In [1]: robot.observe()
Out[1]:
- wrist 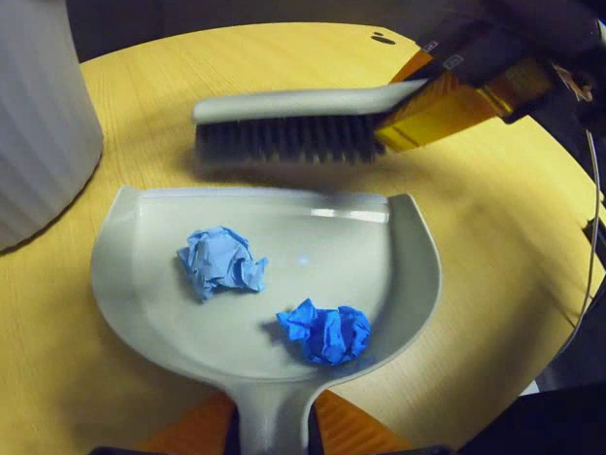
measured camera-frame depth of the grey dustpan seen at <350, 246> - 17.8 centimeters.
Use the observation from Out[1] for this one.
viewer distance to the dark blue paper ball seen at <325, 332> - 13.6 centimeters.
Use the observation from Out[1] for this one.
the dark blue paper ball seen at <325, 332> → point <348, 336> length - 1.2 centimeters.
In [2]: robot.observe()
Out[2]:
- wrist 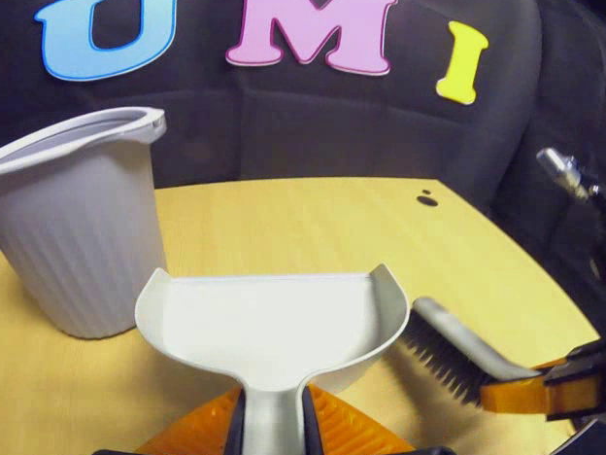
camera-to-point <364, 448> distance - 7.5 centimeters.
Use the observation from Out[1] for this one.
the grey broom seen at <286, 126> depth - 17.1 centimeters.
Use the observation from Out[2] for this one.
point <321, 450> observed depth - 7.5 centimeters.
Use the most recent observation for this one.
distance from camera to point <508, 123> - 66.5 centimeters.
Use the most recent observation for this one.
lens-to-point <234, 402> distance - 10.7 centimeters.
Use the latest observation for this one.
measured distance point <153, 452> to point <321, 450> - 5.6 centimeters.
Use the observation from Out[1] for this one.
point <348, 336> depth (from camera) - 13.8 centimeters.
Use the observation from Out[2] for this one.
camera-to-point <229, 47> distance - 43.4 centimeters.
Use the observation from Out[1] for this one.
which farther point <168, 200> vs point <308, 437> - Point <168, 200>.
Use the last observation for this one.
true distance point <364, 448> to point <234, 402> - 6.0 centimeters.
